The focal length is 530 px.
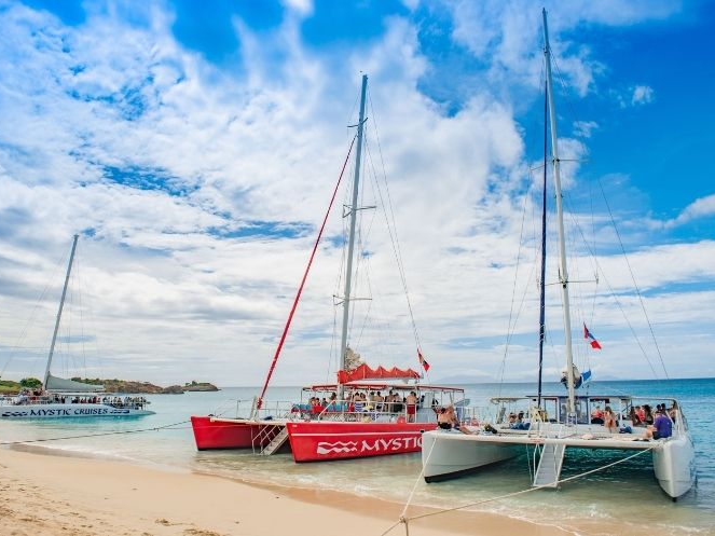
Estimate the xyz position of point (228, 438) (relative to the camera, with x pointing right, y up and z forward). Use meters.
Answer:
(-5.53, -7.29, 22.77)

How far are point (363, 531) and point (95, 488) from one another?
24.1 ft

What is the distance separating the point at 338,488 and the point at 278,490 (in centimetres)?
167

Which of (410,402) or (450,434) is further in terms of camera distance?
(410,402)

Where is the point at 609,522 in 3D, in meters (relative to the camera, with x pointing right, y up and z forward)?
(5.47, -5.52, 11.57)

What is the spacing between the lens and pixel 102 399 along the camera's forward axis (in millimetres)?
49222

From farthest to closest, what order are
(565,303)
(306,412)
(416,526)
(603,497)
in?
1. (306,412)
2. (565,303)
3. (603,497)
4. (416,526)

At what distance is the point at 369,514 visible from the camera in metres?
12.1

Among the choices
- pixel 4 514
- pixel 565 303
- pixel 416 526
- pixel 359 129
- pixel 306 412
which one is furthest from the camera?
pixel 359 129

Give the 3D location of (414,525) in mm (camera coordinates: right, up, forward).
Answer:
(1166, -5262, 10874)

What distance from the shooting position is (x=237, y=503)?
496 inches

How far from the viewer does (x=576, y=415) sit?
55.4 ft

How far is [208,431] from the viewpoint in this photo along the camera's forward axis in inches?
883

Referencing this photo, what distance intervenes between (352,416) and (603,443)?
9895 millimetres

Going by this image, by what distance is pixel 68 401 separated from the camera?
149 feet

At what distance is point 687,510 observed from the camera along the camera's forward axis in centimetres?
1281

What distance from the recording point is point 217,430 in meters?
22.5

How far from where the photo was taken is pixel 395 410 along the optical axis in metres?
22.8

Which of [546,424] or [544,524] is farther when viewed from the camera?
[546,424]

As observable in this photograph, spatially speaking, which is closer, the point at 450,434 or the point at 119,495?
the point at 119,495

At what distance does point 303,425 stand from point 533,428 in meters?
7.58

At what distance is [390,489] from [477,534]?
4.89m

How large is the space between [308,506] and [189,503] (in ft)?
9.06
